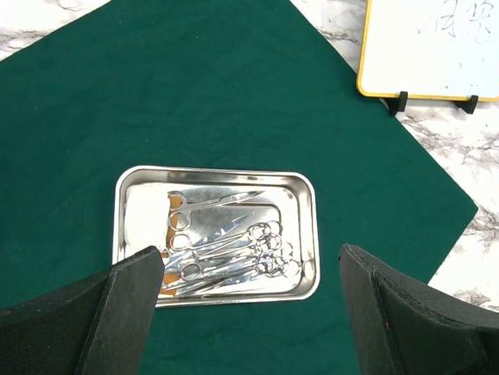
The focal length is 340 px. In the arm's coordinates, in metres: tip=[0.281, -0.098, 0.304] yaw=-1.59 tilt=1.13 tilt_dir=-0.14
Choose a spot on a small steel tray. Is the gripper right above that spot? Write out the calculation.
Small steel tray: at (287, 199)
Where the gripper would land: (199, 278)
Offset right in the image ≈ 0.116 m
Offset up in the image ≈ 0.108 m
Image right, in the arm's axes = (cos(yaw), sin(yaw)) = (cos(-1.59), sin(-1.59)) = (-0.019, -1.000)
Image up, in the arm's axes = (-sin(yaw), cos(yaw)) = (1.000, -0.019)
Move = offset right × image right + offset up × image up = 0.116 × (-0.019, -1.000) + 0.108 × (1.000, -0.019) = (0.106, -0.118) m
New position = tip + move = (0.281, -0.098) + (0.106, -0.118) = (0.387, -0.216) m
Distance to move = √(0.106² + (-0.118)²) = 0.159 m
Lined up (within 0.02 m)? 0.159 ≥ 0.02, so no
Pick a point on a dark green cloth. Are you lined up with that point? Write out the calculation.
Dark green cloth: at (205, 83)
Where the gripper would land: (199, 278)
Offset right in the image ≈ -0.003 m
Offset up in the image ≈ 0.269 m
Image right, in the arm's axes = (cos(yaw), sin(yaw)) = (cos(-1.59), sin(-1.59)) = (-0.019, -1.000)
Image up, in the arm's axes = (-sin(yaw), cos(yaw)) = (1.000, -0.019)
Move = offset right × image right + offset up × image up = -0.003 × (-0.019, -1.000) + 0.269 × (1.000, -0.019) = (0.269, -0.002) m
New position = tip + move = (0.281, -0.098) + (0.269, -0.002) = (0.550, -0.100) m
Distance to move = √(0.269² + (-0.002)²) = 0.269 m
Lined up (within 0.02 m)? 0.269 ≥ 0.02, so no
